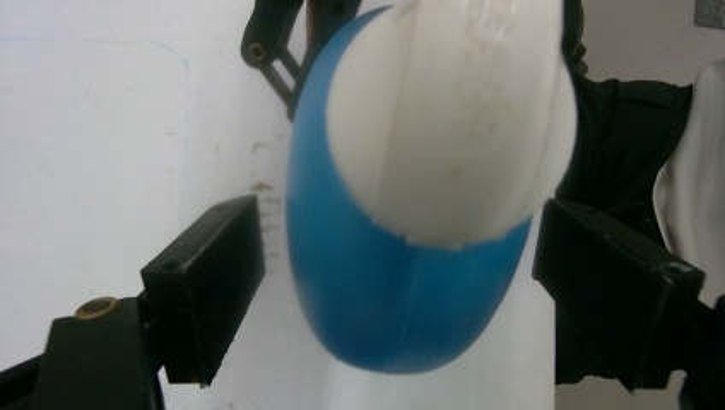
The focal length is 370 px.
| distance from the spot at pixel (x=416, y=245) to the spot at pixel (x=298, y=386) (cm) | 24 |
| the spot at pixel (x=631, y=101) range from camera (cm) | 41 |
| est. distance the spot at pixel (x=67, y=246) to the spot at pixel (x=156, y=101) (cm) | 13 |
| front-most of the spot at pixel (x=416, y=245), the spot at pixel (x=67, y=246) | spot at pixel (x=416, y=245) |
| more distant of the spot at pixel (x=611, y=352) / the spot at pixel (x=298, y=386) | spot at pixel (x=298, y=386) |
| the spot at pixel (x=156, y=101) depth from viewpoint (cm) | 30 |
